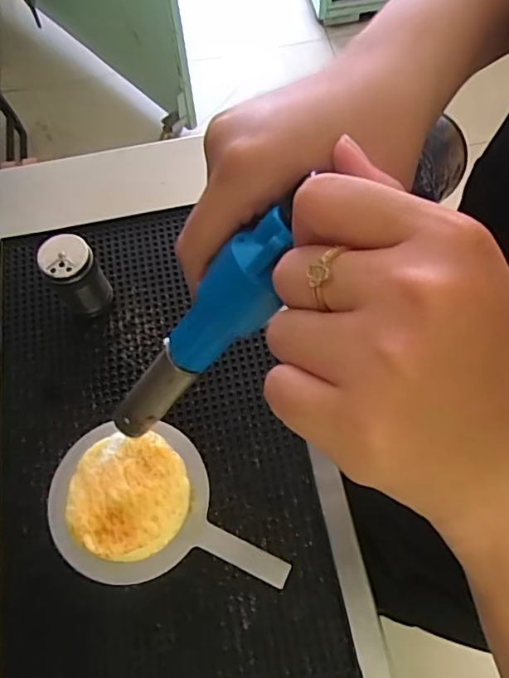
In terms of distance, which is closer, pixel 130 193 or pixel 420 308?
pixel 420 308

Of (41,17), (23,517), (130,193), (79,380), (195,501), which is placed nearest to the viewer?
(195,501)

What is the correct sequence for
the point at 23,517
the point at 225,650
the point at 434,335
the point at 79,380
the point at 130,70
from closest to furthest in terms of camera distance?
the point at 434,335 < the point at 225,650 < the point at 23,517 < the point at 79,380 < the point at 130,70

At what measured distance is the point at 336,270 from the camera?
143mm

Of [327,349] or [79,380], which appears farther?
[79,380]

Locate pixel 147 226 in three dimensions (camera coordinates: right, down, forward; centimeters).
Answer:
(-12.6, -13.3, 61.4)

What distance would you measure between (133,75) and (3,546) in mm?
1522

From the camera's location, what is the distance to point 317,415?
0.444ft

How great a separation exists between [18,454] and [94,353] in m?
0.124

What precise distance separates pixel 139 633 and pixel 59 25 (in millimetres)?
2014

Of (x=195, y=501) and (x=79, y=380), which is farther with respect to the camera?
(x=79, y=380)

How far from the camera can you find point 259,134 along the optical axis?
188mm

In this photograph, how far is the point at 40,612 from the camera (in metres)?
0.458

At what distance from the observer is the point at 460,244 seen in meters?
0.131

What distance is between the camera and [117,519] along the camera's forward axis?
0.327 m

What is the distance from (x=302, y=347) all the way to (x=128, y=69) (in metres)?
1.736

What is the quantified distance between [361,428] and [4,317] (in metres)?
0.544

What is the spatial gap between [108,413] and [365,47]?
0.418m

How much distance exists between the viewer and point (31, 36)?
1.877 meters

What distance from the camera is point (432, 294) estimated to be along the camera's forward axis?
126mm

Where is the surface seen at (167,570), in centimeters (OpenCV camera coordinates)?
(-5.4, 14.3, 32.0)

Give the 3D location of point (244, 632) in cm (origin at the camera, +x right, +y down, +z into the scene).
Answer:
(-0.9, 25.1, 44.4)

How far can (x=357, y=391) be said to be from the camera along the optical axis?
0.128m
